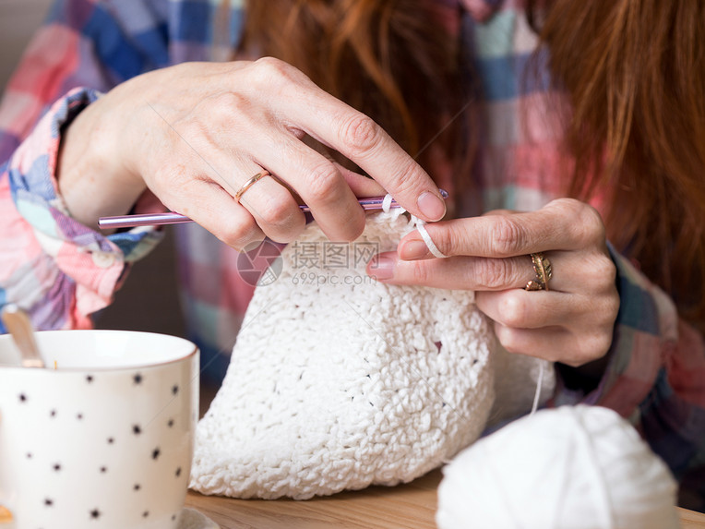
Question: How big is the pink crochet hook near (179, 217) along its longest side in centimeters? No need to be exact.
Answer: Roughly 16cm

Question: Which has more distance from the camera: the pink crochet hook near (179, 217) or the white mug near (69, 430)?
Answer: The pink crochet hook

